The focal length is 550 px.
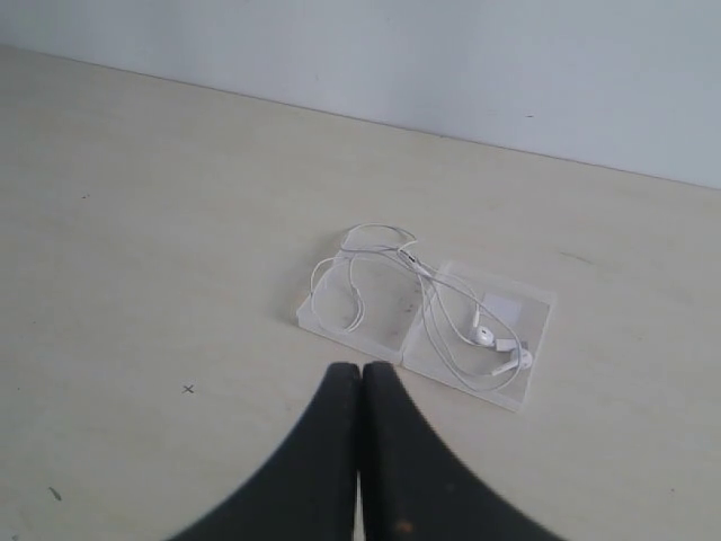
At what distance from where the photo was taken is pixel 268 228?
0.553 meters

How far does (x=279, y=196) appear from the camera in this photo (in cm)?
58.6

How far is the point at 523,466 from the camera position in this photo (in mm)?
379

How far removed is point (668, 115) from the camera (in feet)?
1.710

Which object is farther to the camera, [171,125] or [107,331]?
[171,125]

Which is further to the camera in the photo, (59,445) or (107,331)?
(107,331)

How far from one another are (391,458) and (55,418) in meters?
0.424

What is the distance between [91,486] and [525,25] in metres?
0.515

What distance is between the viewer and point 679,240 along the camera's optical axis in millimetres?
513

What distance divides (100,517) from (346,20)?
495 mm

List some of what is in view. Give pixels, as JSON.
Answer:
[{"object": "white earphone cable", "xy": [434, 295]}, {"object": "clear case", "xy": [540, 310]}]

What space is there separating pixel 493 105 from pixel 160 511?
0.476 meters

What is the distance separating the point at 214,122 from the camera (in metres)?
0.687

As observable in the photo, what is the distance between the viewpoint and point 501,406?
40.9 cm

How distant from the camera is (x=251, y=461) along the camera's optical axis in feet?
1.283

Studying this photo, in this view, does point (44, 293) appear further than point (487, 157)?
No

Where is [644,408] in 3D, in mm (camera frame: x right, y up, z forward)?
(206, -115, 404)

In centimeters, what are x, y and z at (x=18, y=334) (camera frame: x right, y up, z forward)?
(-28.9, -7.2, 47.7)
